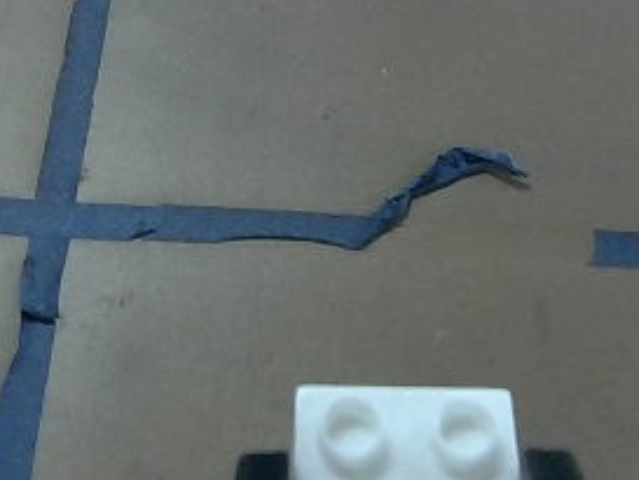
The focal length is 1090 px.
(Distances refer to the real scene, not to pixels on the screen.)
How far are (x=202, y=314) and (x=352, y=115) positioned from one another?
2.70 inches

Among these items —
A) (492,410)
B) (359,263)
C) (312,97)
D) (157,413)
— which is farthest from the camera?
(312,97)

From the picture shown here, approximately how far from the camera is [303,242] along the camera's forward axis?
0.890ft

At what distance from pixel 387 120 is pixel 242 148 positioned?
40mm

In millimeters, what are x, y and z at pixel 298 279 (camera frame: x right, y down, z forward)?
(-5, 10, 267)

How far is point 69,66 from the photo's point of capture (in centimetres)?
29.1

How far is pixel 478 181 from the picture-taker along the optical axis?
0.283m

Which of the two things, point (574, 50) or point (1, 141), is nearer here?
point (1, 141)

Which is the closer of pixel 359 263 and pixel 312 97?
pixel 359 263

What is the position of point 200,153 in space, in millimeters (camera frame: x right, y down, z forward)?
(-31, -22, 281)

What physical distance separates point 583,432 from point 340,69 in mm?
114

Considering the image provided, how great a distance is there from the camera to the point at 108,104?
0.938 ft

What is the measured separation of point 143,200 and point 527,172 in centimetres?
10.0

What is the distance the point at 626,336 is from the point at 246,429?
9.4cm

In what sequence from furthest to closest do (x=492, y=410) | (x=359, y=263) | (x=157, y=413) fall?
(x=359, y=263) → (x=157, y=413) → (x=492, y=410)

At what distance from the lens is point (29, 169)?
27.5 centimetres

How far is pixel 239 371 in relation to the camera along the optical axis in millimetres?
255

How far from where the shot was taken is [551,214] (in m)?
0.280

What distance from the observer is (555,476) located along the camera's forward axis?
0.152m

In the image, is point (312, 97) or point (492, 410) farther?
point (312, 97)

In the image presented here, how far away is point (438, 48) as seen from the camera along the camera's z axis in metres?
0.301

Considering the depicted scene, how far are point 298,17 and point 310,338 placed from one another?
96mm

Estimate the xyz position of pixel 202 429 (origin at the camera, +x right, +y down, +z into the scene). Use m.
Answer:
(-0.026, 0.042, 0.249)
